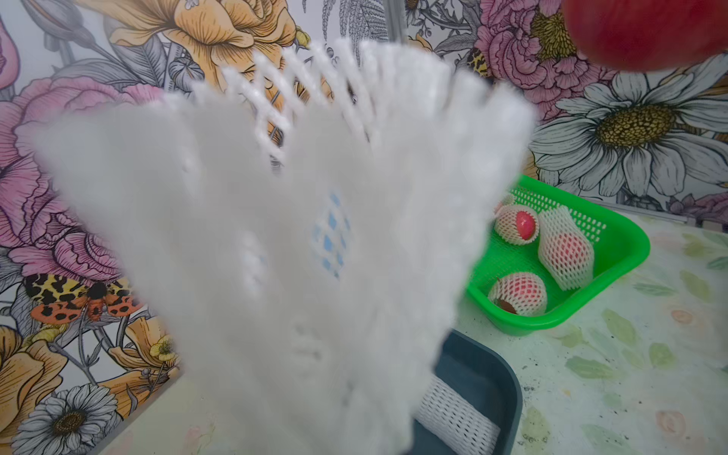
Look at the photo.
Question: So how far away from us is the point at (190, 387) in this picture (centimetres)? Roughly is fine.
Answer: Approximately 50 centimetres.

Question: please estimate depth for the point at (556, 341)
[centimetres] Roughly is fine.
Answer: Approximately 38 centimetres.

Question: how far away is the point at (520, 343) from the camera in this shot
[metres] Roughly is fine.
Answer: Approximately 0.39 metres.

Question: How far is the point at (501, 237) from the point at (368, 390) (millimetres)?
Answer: Approximately 558 millimetres.

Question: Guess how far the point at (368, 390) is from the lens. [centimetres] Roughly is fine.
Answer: Approximately 7 centimetres.

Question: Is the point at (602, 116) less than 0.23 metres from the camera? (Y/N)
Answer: N.

